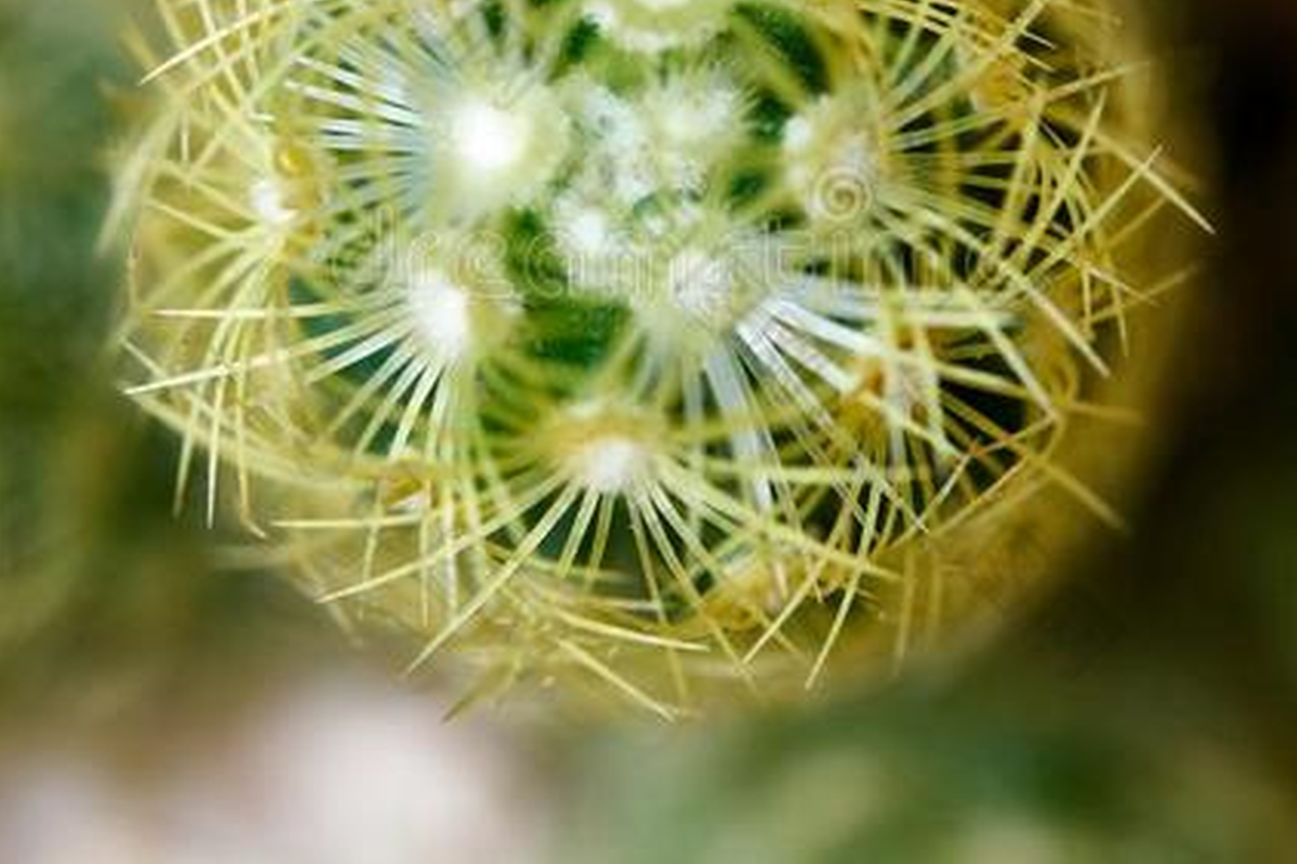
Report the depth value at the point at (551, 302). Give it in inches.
Close to 2.8 in.
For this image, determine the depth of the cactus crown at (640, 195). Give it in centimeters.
I'd estimate 7.0 cm.
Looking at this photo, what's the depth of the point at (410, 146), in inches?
Close to 2.8 in.
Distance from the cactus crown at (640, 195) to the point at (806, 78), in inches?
0.2 in
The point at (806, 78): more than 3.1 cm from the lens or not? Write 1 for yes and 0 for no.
1
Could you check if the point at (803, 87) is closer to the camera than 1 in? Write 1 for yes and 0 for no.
0
